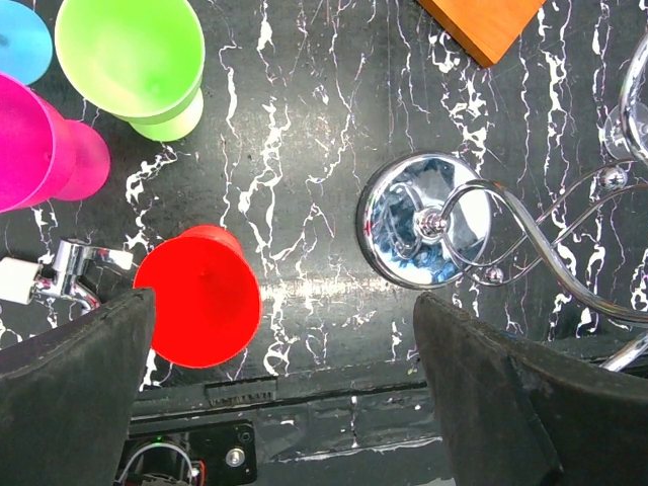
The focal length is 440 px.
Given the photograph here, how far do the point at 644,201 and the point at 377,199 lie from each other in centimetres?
34.5

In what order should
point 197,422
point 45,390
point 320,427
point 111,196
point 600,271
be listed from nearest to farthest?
point 45,390, point 111,196, point 197,422, point 320,427, point 600,271

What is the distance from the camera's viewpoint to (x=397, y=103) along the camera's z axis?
1.513 feet

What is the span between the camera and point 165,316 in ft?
0.909

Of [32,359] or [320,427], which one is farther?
[320,427]

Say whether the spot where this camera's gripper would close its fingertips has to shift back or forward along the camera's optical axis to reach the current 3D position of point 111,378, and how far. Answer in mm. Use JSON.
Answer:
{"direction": "back", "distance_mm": 39}

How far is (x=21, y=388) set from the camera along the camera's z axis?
71 millimetres

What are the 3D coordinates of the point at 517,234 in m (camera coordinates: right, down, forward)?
(0.219, -0.010, 0.513)

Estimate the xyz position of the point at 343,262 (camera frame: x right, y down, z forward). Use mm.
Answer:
(20, 21, 466)

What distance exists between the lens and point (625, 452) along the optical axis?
0.197ft

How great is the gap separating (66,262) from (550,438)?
0.402m

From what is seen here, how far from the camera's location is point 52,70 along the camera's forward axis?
1.242 ft

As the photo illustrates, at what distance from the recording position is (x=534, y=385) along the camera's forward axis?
0.081 meters

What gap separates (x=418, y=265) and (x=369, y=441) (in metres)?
0.209

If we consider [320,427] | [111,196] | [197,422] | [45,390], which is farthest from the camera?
[320,427]

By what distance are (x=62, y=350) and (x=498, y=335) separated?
0.096 m

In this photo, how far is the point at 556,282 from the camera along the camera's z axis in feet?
1.744

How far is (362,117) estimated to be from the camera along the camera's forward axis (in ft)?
1.489

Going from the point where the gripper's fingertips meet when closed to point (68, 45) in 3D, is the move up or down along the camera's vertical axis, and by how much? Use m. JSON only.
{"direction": "up", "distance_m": 0.132}

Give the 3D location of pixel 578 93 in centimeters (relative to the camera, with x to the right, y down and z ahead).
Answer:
(28.4, -16.7, 51.1)

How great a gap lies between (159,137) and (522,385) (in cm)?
38.9

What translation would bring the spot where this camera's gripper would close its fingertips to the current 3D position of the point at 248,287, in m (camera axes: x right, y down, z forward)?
(-0.036, 0.010, 0.140)

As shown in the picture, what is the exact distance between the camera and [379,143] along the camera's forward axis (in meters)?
0.461

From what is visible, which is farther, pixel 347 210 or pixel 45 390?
pixel 347 210

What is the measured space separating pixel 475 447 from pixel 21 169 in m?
0.333

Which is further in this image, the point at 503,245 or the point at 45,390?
the point at 503,245

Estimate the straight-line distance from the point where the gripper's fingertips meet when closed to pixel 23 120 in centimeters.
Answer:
25.9
